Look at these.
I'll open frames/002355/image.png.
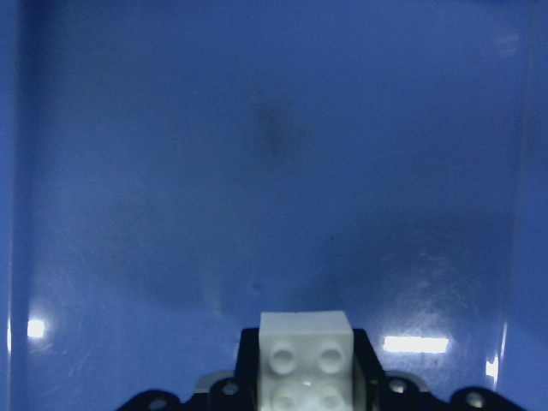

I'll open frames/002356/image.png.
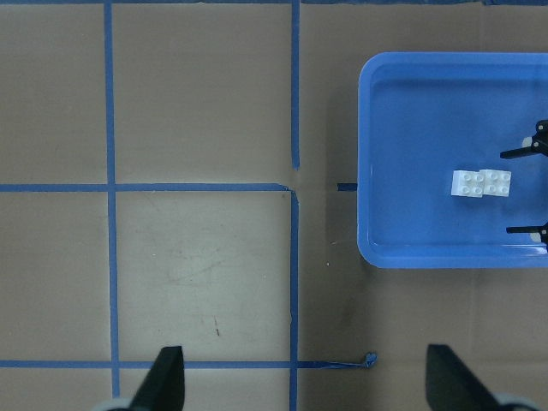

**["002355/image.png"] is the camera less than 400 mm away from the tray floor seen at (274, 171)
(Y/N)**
Y

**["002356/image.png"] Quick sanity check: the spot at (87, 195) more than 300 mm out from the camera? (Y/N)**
Y

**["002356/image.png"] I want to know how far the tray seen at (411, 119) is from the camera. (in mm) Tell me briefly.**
514 mm, roughly.

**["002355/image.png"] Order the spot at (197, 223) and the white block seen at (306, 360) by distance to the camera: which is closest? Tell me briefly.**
The white block seen at (306, 360) is closer to the camera.

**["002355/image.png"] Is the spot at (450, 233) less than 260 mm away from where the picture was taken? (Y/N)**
Y

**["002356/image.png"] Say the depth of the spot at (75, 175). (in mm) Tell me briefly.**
About 516 mm.

